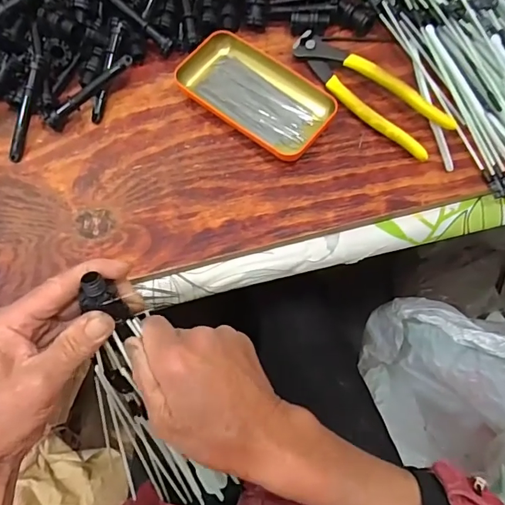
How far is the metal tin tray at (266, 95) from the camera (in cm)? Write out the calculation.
Edges: (192, 51), (318, 136)
Actual span ≈ 14.0 cm
Apparent span = sqrt((318 - 192)^2 + (136 - 51)^2) = 152 px
Focal length ≈ 450 px
Depth = focal length * actual span / apparent span = 450 * 14.0 / 152 = 41.4 cm
